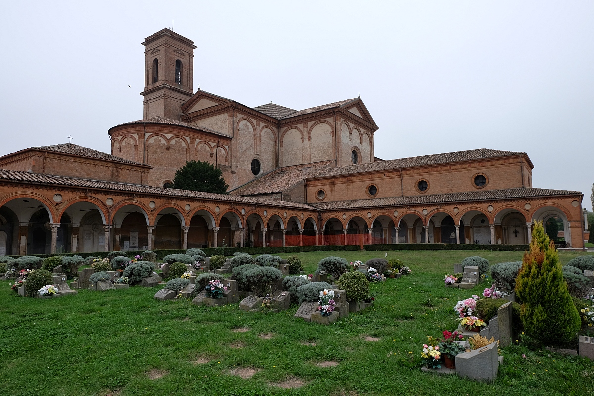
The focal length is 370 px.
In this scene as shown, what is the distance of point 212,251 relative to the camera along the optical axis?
73.9ft

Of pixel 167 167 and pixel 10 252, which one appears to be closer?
pixel 10 252

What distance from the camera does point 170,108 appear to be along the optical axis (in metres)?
40.1

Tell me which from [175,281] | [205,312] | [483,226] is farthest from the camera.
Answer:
[483,226]

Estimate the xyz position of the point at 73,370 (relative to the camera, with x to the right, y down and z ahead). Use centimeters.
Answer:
(-278, 213, 464)

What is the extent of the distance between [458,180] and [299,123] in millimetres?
18018

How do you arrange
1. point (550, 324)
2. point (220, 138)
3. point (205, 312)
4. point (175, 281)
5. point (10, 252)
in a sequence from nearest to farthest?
1. point (550, 324)
2. point (205, 312)
3. point (175, 281)
4. point (10, 252)
5. point (220, 138)

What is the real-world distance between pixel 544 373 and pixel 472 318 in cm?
120

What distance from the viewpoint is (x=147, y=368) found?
15.4 feet

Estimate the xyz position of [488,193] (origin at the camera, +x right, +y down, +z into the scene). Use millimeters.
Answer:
(14337, -314, 27969)

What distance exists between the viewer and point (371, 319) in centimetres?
704

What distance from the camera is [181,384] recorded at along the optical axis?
4.20m

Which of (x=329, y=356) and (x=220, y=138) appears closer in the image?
(x=329, y=356)

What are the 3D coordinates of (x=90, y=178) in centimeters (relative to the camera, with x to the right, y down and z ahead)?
(-1318, -125, 2386)

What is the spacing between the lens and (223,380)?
4.30 m

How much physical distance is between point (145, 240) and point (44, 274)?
16193 mm

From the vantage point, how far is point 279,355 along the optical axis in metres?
5.11

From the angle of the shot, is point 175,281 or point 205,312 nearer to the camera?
point 205,312

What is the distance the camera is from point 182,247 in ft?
83.0

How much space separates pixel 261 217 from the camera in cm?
2853

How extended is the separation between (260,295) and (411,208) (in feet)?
76.3

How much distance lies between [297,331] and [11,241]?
22.3 metres

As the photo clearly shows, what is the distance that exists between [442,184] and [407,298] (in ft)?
77.7
